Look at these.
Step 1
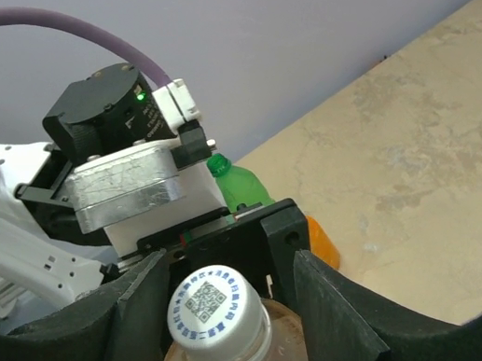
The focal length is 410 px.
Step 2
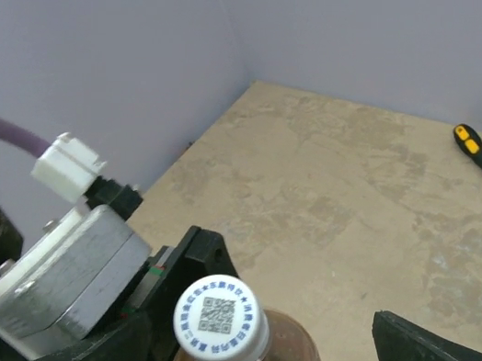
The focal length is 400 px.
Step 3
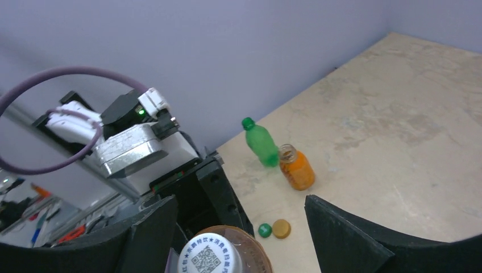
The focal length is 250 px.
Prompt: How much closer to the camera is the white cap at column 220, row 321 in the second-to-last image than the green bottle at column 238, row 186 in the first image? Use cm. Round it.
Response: 42 centimeters

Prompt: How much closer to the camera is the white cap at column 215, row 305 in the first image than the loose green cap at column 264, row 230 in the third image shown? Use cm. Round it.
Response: 43 centimeters

